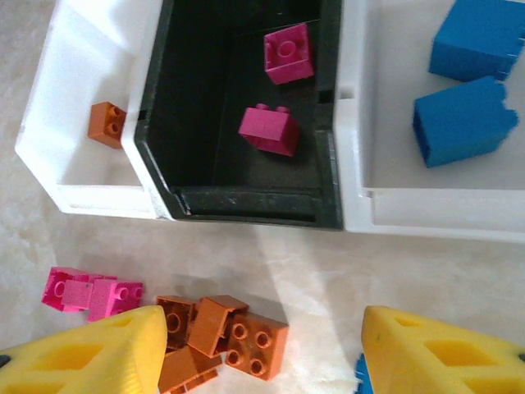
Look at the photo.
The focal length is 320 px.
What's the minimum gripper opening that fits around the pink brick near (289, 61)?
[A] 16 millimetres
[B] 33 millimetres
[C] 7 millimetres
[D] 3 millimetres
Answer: B
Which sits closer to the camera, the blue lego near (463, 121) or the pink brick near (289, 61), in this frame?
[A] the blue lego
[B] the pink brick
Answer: A
